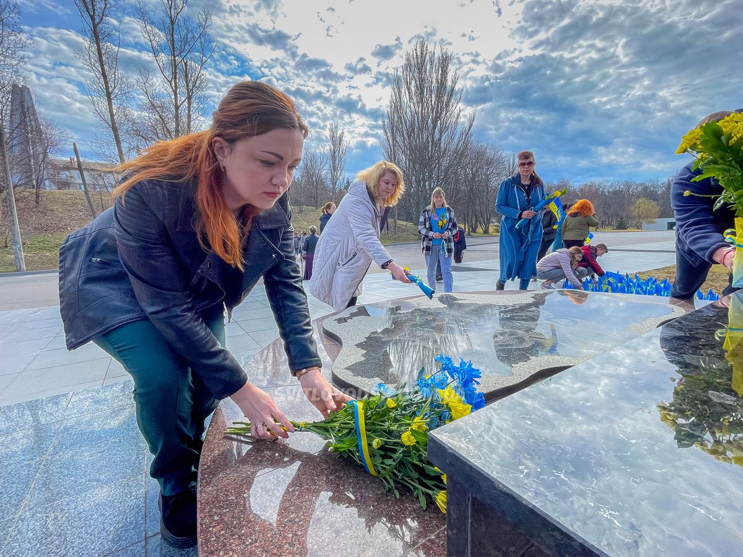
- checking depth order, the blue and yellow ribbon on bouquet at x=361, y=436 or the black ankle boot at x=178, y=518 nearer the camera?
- the blue and yellow ribbon on bouquet
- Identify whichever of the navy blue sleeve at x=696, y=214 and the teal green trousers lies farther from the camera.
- the navy blue sleeve
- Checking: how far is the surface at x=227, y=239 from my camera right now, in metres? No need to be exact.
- around 1.20m
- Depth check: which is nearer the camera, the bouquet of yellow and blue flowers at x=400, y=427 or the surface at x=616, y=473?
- the surface at x=616, y=473
